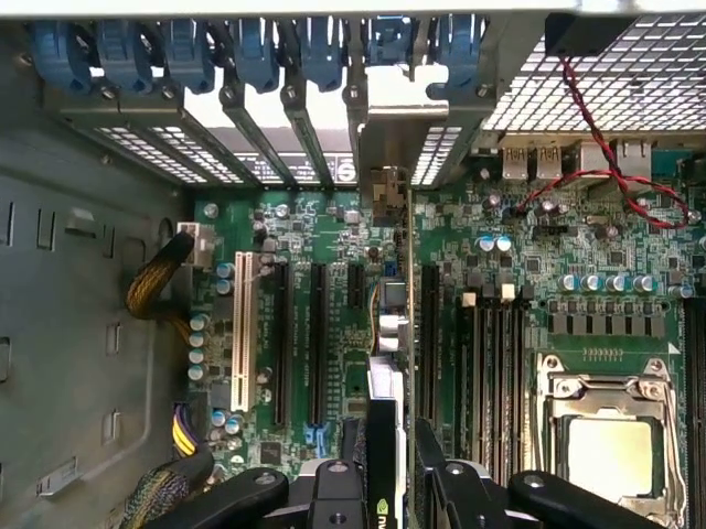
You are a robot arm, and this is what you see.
Depth check: is pixel [36, 198] in front of pixel [139, 267] from the camera's point of view? Write 1 for yes and 0 for no.

1

How far away does pixel [202, 270] sit from the point where this was shot?

25.0 centimeters

Find the distance between pixel [489, 289] and the camera.

22.4 centimeters

